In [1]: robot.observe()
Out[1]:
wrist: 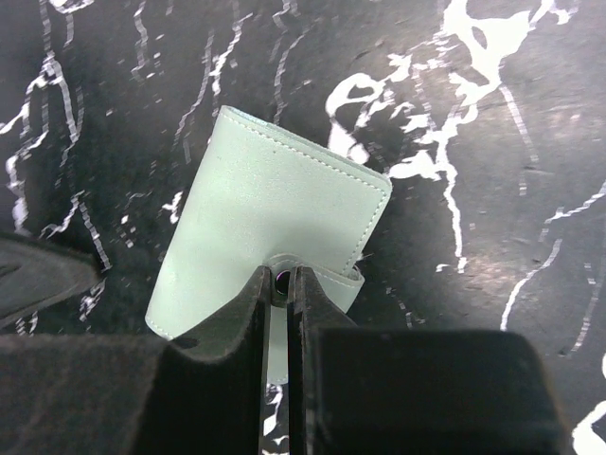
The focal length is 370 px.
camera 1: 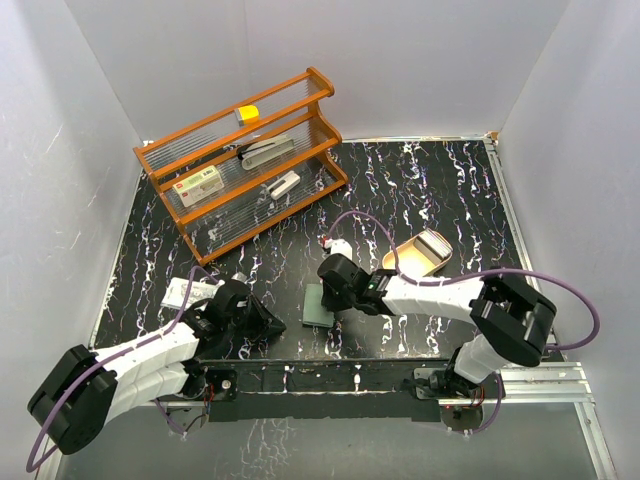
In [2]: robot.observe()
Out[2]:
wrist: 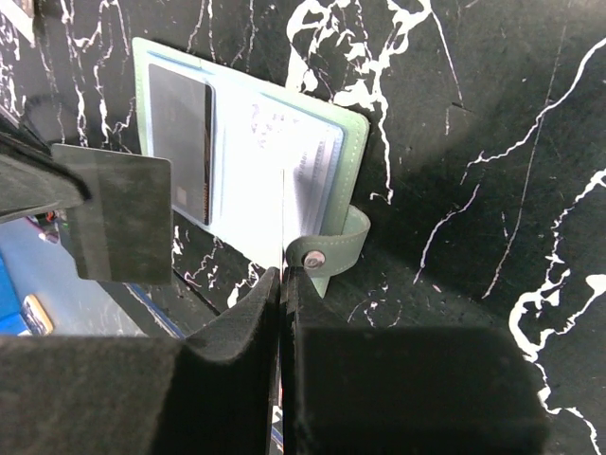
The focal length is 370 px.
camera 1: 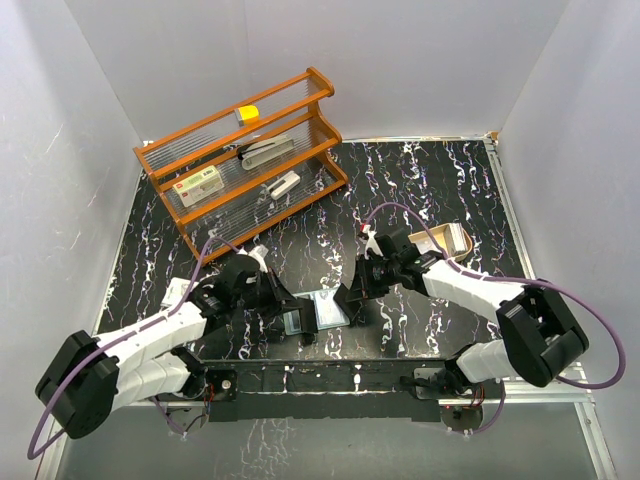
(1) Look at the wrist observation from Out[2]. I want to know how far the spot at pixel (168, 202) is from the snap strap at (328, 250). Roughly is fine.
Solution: 4 in
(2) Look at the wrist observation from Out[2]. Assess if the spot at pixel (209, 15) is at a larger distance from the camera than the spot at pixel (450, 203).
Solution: yes
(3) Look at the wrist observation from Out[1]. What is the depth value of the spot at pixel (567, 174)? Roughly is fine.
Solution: 5 in
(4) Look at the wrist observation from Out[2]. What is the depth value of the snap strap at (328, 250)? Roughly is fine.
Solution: 6 in
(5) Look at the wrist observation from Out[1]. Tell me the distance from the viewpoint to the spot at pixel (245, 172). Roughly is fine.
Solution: 6 in
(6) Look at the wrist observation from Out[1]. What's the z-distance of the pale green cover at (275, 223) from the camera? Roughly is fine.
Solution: 6 in
